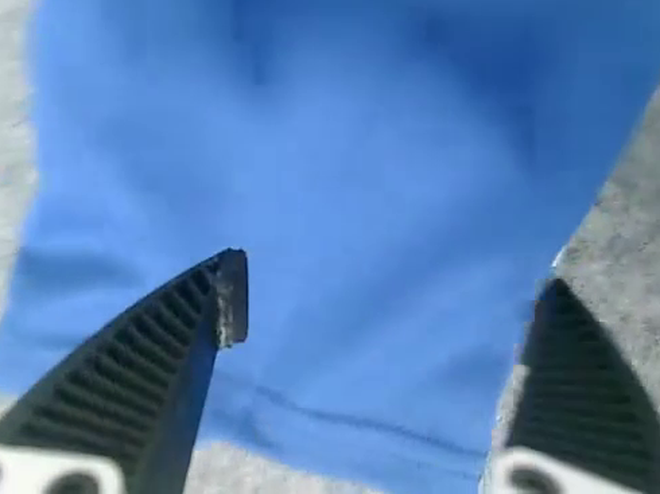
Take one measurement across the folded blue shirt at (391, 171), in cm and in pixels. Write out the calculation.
Physical span ≈ 16.7 cm
Opposite edges: (34, 121), (592, 200)
Span in the image = sqrt((592 - 34)^2 + (200 - 121)^2) = 564 px
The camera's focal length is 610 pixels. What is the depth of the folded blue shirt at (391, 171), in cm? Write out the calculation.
Depth = focal length * physical span / span in the image = 610 * 16.7 / 564 = 18.1 cm
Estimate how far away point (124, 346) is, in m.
0.099
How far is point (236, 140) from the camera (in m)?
0.181
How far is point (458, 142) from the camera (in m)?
0.171
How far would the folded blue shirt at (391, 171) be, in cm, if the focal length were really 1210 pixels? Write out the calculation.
Depth = focal length * physical span / span in the image = 1210 * 16.7 / 564 = 35.8 cm
